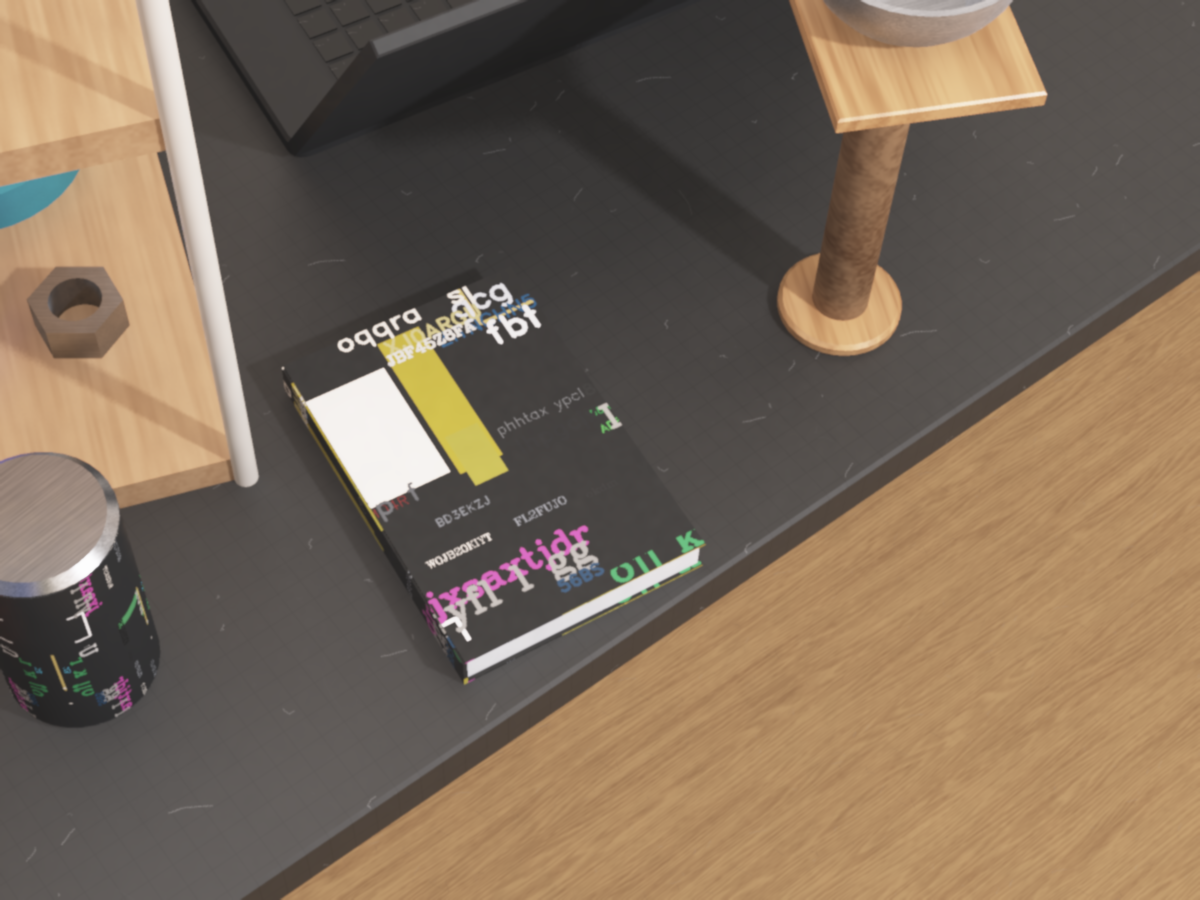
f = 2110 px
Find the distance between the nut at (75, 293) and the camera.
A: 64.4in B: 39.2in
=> B
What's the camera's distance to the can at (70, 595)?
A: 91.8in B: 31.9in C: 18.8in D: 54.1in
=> B
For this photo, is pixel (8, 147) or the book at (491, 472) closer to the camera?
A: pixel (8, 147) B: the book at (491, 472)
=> A
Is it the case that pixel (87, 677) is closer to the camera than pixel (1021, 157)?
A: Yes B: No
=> A
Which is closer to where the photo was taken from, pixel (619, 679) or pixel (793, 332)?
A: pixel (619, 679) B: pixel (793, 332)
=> B
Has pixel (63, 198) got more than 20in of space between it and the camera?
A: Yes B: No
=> A
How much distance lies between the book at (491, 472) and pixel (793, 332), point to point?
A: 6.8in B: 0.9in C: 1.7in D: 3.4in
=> A
